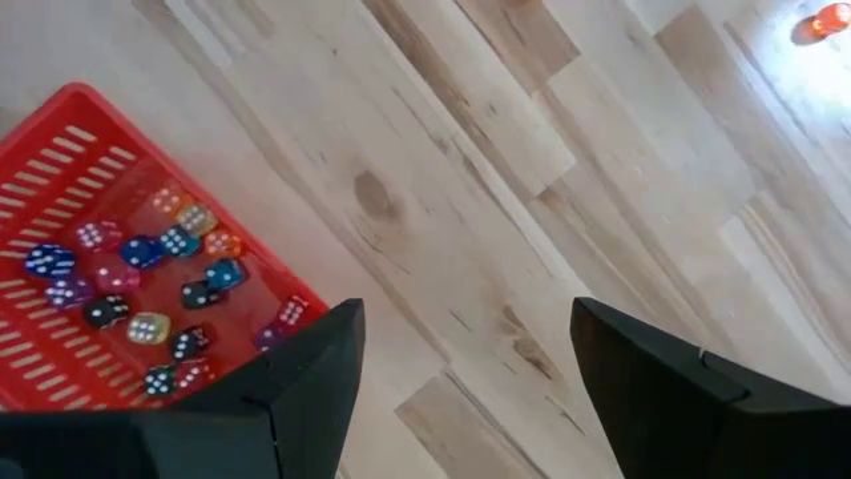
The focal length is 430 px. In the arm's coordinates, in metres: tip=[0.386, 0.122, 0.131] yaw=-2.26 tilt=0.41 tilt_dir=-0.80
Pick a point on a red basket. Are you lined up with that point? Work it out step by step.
Red basket: pixel (80, 173)
Where the gripper would land: (441, 282)
Gap right in the image ≈ -0.177 m
Gap up in the image ≈ 0.053 m
Image right, in the arm's axes = (cos(yaw), sin(yaw)) = (cos(-2.26), sin(-2.26)) = (-0.636, -0.772)
Image up, in the arm's axes = (-sin(yaw), cos(yaw)) = (0.772, -0.636)
Move = gap right × image right + gap up × image up = -0.177 × (-0.636, -0.772) + 0.053 × (0.772, -0.636) = (0.153, 0.103) m
New position = tip + move = (0.386, 0.122) + (0.153, 0.103) = (0.539, 0.225) m
Length of the move = √(0.153² + 0.103²) = 0.184 m
Lined up (within 0.02 m)? 0.184 ≥ 0.02, so no
